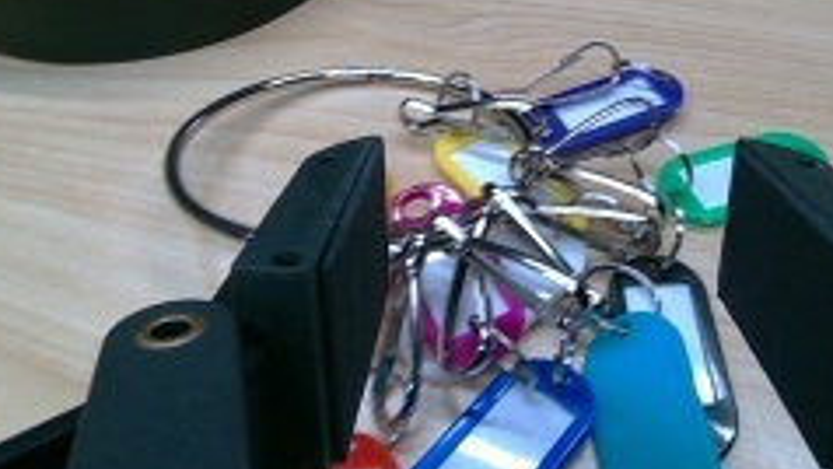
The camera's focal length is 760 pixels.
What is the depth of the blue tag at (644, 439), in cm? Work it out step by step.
Actual size ≈ 2.1 cm
Edges: (595, 450), (708, 427)
Size in the image = sqrt((708 - 595)^2 + (450 - 427)^2) = 115 px
Distance = focal length * actual size / size in the image = 760 * 2.1 / 115 = 13.9 cm
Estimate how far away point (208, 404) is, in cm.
6.0
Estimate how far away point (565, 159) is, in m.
0.19
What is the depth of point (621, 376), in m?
0.15
